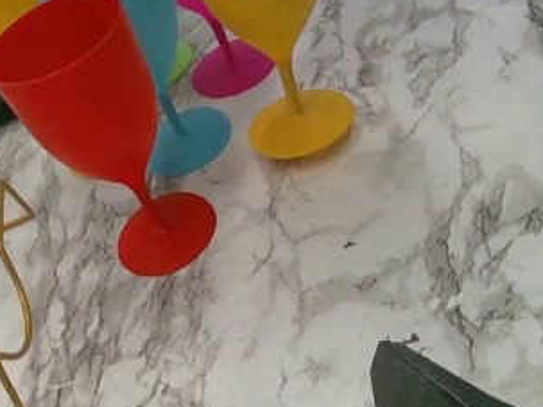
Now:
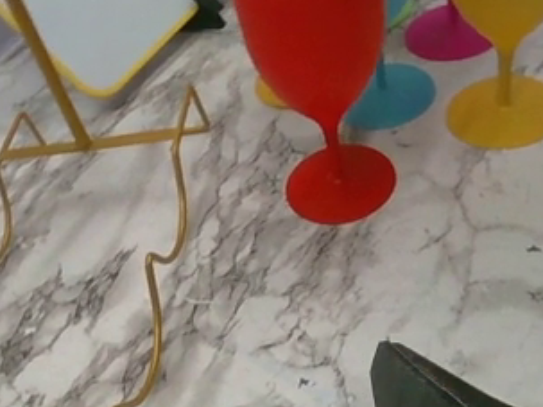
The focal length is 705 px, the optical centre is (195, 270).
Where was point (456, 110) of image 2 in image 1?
[255, 136]
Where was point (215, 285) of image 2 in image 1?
[73, 365]
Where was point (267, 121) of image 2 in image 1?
[86, 193]
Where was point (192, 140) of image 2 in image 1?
[19, 231]
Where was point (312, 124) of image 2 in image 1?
[121, 186]
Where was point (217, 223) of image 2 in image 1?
[61, 304]
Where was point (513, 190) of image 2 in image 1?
[319, 196]
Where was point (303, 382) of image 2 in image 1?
out of view
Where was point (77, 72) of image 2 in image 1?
out of view
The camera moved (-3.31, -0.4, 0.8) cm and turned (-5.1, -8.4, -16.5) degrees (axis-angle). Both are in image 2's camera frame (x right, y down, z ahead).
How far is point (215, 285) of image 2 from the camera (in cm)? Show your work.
In image 1: (73, 365)
Lens distortion: small
With the camera's turn undone = (73, 365) rotated by (5.1, 8.4, 16.5) degrees = (164, 278)
Disparity in x = 164 − 215 = -51 px
Pixels from centre = 164 − 195 = -31 px
Depth = (focal length × move right − pixels from centre × move ahead) ÷ disparity = (705 × (-3.31) − (-31) × 0.8) ÷ (-51) = (-2333.55 − (-24.8)) ÷ (-51) = -2308.75 ÷ (-51) = 45.3 cm
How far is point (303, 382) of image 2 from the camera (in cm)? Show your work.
In image 1: out of view, so can't triangulate
Estimated depth ≈ 39.2 cm
